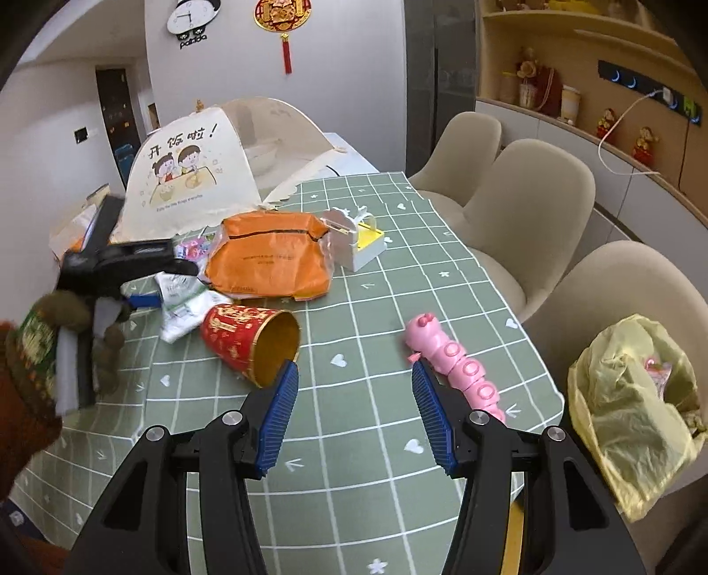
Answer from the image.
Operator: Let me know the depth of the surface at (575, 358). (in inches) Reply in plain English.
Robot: The camera sees the surface at (575, 358) at a depth of 11.5 in.
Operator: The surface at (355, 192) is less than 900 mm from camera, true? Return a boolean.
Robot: True
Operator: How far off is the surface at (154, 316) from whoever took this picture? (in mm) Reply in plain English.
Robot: The estimated depth of the surface at (154, 316) from the camera is 306 mm.
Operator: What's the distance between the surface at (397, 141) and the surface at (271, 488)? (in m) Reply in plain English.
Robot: Measured in 3D, the distance from the surface at (397, 141) to the surface at (271, 488) is 2.196 m.
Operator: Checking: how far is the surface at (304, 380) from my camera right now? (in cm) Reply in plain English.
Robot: Along the camera's viewing axis, the surface at (304, 380) is 24.3 cm out.
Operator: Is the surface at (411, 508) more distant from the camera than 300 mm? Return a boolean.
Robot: False
